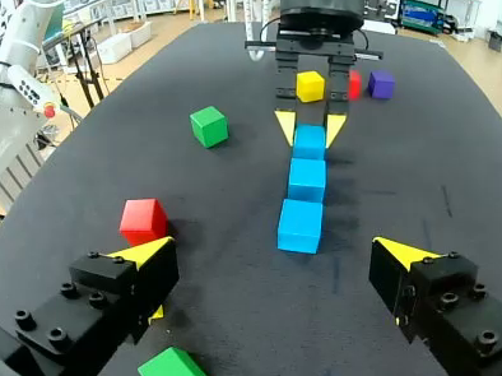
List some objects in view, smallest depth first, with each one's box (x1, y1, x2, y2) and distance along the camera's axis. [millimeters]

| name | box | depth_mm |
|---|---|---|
| red cube | [120, 199, 167, 246] | 180 |
| blue cube | [278, 199, 324, 254] | 185 |
| blue cube | [288, 158, 326, 203] | 222 |
| blue cube | [293, 125, 326, 159] | 253 |
| green cube | [190, 107, 228, 148] | 278 |
| yellow cube | [297, 71, 325, 103] | 351 |
| purple cube | [368, 70, 395, 99] | 359 |
| red cube | [348, 70, 362, 101] | 361 |
| white box | [97, 33, 133, 64] | 2427 |
| white box | [129, 22, 152, 48] | 2833 |

